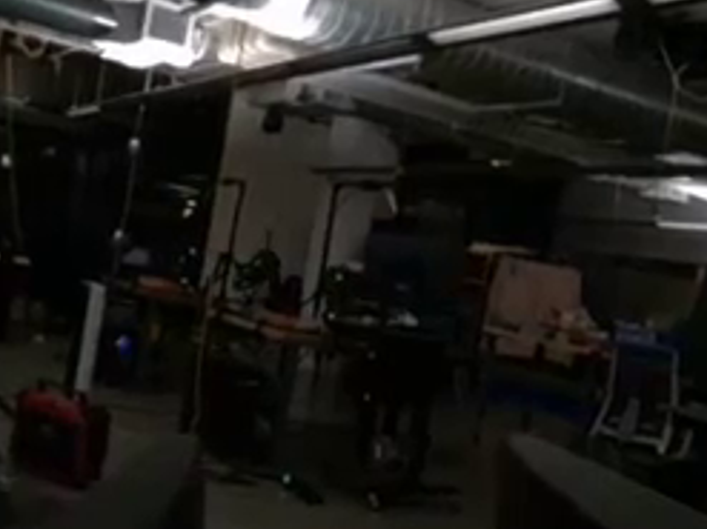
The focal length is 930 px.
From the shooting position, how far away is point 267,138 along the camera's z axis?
5.532m

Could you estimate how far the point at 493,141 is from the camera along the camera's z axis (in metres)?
5.692

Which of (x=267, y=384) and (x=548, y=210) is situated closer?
(x=267, y=384)

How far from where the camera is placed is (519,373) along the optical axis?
513.9 cm

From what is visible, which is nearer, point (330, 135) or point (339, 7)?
point (339, 7)

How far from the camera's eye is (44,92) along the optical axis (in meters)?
5.346

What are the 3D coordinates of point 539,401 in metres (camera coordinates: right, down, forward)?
(1.005, 0.758, 5.191)

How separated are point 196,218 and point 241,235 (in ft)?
0.961

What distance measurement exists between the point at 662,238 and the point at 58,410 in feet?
11.231

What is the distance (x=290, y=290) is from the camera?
513.4cm

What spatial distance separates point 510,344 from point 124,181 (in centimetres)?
238.0

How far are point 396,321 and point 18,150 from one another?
243.3cm

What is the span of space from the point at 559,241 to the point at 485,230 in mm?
428

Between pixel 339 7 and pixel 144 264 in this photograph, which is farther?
pixel 144 264

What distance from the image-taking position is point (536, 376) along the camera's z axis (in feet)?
16.812

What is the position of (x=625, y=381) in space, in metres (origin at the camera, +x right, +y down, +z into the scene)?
(1.335, 0.588, 4.741)

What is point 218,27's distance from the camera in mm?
5199

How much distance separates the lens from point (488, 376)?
5222mm

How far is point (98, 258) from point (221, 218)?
74.4cm

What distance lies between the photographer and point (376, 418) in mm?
4554

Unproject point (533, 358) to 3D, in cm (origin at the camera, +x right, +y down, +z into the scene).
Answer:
(95.9, 51.6, 512.6)
